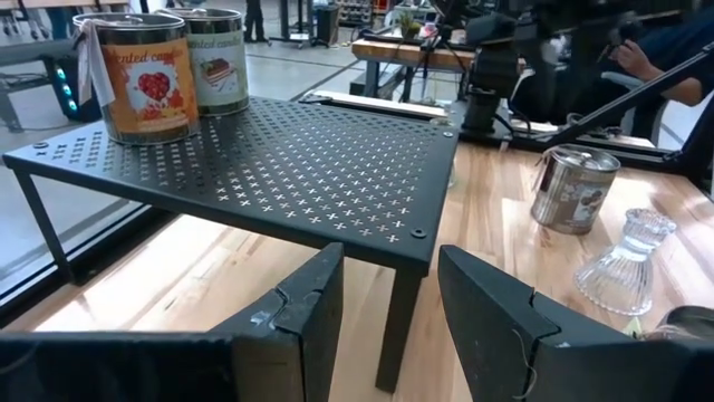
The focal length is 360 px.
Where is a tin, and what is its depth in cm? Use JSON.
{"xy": [578, 172], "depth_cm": 44.1}
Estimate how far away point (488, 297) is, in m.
0.073
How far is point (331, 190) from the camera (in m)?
0.251
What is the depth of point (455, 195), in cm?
54.3
